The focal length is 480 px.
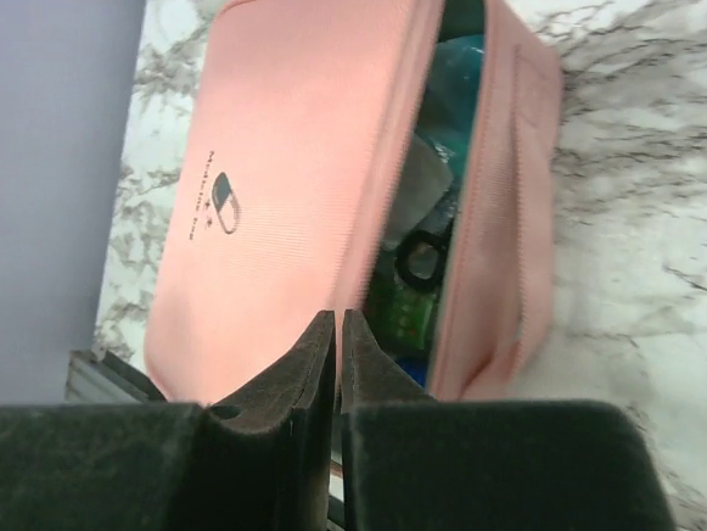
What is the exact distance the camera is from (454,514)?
0.030 m

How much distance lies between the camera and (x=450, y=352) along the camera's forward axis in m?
0.208

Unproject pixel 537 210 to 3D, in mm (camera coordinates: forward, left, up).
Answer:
(226, -87, 26)

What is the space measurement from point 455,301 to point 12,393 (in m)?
0.665

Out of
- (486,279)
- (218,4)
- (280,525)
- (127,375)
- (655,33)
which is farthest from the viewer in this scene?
(127,375)

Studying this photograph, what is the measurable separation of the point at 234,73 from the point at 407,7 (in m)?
0.126

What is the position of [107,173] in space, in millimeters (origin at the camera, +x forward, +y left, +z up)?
(666, 344, 129)

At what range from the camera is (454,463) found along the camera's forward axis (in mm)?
31

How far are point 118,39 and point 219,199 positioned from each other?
543mm

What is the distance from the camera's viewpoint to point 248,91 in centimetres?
24.4

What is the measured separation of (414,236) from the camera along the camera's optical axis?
285 millimetres

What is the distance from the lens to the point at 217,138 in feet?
0.869

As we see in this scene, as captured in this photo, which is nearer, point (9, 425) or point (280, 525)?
point (9, 425)

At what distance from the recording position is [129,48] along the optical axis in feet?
2.165

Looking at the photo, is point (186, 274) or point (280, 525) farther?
point (186, 274)

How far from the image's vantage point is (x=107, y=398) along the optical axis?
1.957 feet

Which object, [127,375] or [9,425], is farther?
[127,375]

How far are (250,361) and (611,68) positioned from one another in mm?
237

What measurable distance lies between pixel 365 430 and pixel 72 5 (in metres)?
0.760

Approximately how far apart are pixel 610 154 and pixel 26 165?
652mm

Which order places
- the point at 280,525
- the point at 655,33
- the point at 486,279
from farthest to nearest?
the point at 655,33, the point at 486,279, the point at 280,525

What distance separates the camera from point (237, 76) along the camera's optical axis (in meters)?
0.255

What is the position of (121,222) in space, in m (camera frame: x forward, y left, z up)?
(0.609, 0.297, 0.055)
